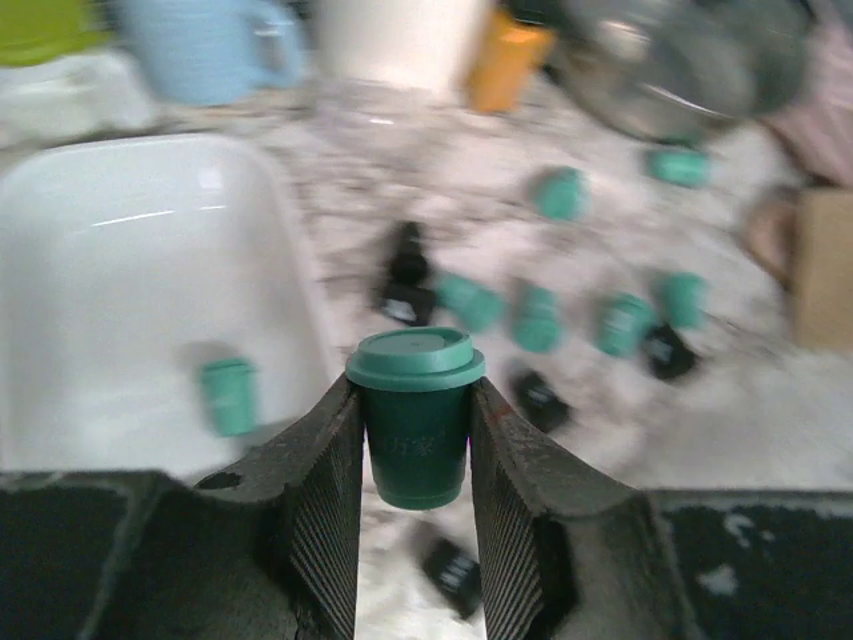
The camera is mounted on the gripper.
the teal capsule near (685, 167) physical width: 33 mm
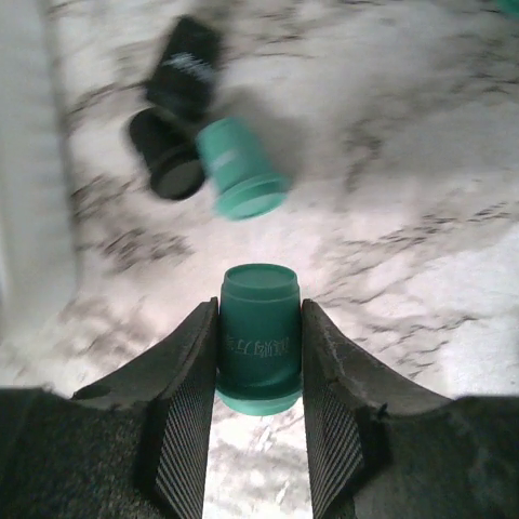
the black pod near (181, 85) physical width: 27 mm
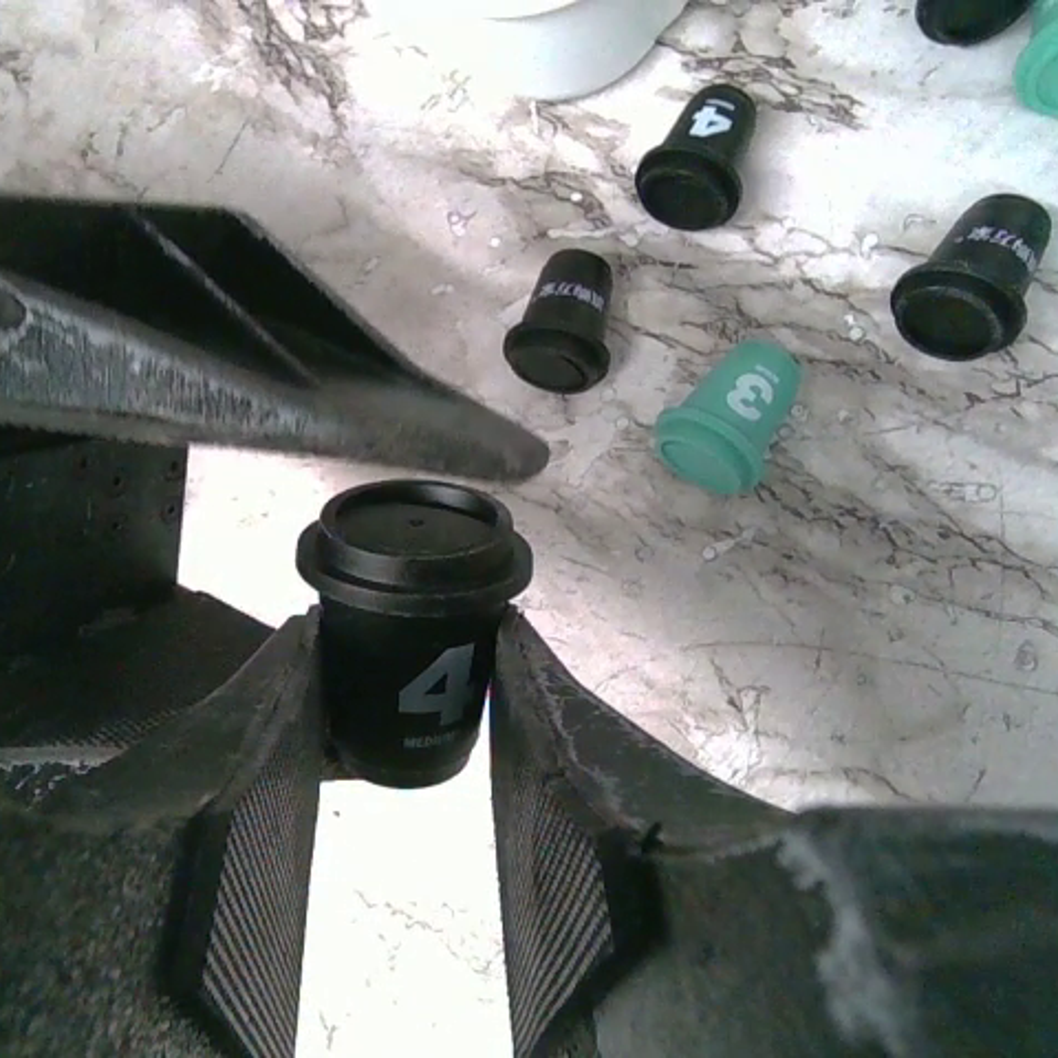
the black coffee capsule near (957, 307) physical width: 32 mm
